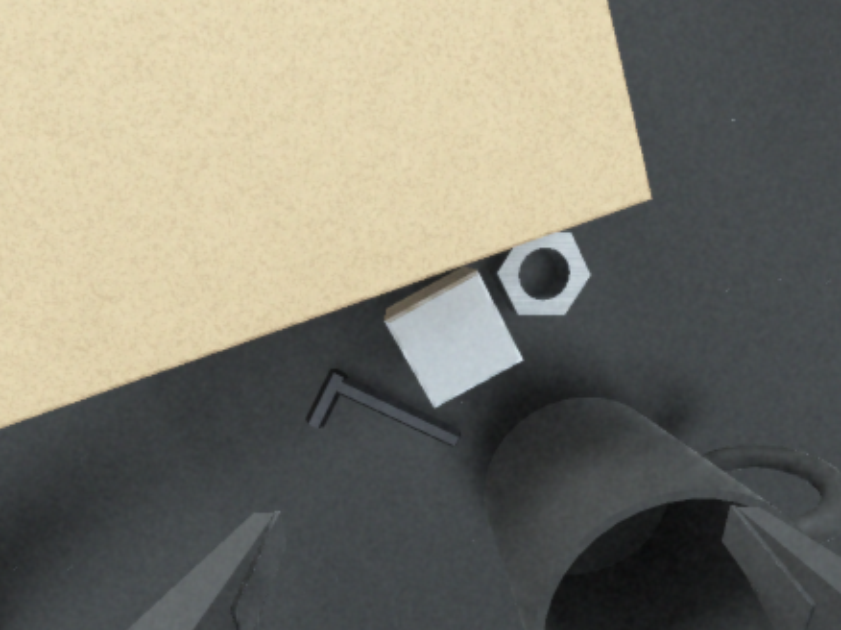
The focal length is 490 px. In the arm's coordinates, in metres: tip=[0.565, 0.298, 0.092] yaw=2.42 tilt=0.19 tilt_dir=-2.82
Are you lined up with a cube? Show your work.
Cube: at (452, 335)
Going straight down, the gripper lands at: (445, 373)
Offset right in the image ≈ -0.001 m
Offset up in the image ≈ 0.023 m
Image right, in the arm's axes = (cos(yaw), sin(yaw)) = (cos(2.42), sin(2.42)) = (-0.751, 0.661)
Image up, in the arm's axes = (-sin(yaw), cos(yaw)) = (-0.661, -0.751)
Move = offset right × image right + offset up × image up = -0.001 × (-0.751, 0.661) + 0.023 × (-0.661, -0.751) = (-0.014, -0.018) m
New position = tip + move = (0.565, 0.298) + (-0.014, -0.018) = (0.551, 0.280) m
Length of the move = √((-0.014)² + (-0.018)²) = 0.023 m
Lined up (within 0.02 m)? 0.023 ≥ 0.02, so no
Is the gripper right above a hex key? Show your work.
Hex key: at (379, 404)
Going straight down, the gripper lands at: (445, 373)
Offset right in the image ≈ -0.029 m
Offset up in the image ≈ -0.009 m
Image right, in the arm's axes = (cos(yaw), sin(yaw)) = (cos(2.42), sin(2.42)) = (-0.751, 0.661)
Image up, in the arm's axes = (-sin(yaw), cos(yaw)) = (-0.661, -0.751)
Move = offset right × image right + offset up × image up = -0.029 × (-0.751, 0.661) + (-0.009) × (-0.661, -0.751) = (0.028, -0.012) m
New position = tip + move = (0.565, 0.298) + (0.028, -0.012) = (0.593, 0.286) m
Length of the move = √(0.028² + (-0.012)²) = 0.030 m
Lined up (within 0.02 m)? 0.030 ≥ 0.02, so no
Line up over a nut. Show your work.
Nut: at (559, 287)
Going straight down, the gripper lands at: (445, 373)
Offset right in the image ≈ 0.046 m
Offset up in the image ≈ 0.037 m
Image right, in the arm's axes = (cos(yaw), sin(yaw)) = (cos(2.42), sin(2.42)) = (-0.751, 0.661)
Image up, in the arm's axes = (-sin(yaw), cos(yaw)) = (-0.661, -0.751)
Move = offset right × image right + offset up × image up = 0.046 × (-0.751, 0.661) + 0.037 × (-0.661, -0.751) = (-0.059, 0.003) m
New position = tip + move = (0.565, 0.298) + (-0.059, 0.003) = (0.506, 0.301) m
Length of the move = √((-0.059)² + 0.003²) = 0.059 m
Already lined up (within 0.02 m)? 0.059 ≥ 0.02, so no
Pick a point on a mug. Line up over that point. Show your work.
Mug: at (649, 567)
Going straight down, the gripper lands at: (445, 373)
Offset right in the image ≈ 0.091 m
Offset up in the image ≈ -0.091 m
Image right, in the arm's axes = (cos(yaw), sin(yaw)) = (cos(2.42), sin(2.42)) = (-0.751, 0.661)
Image up, in the arm's axes = (-sin(yaw), cos(yaw)) = (-0.661, -0.751)
Move = offset right × image right + offset up × image up = 0.091 × (-0.751, 0.661) + (-0.091) × (-0.661, -0.751) = (-0.008, 0.128) m
New position = tip + move = (0.565, 0.298) + (-0.008, 0.128) = (0.557, 0.426) m
Length of the move = √((-0.008)² + 0.128²) = 0.128 m
Already lined up (within 0.02 m)? 0.128 ≥ 0.02, so no
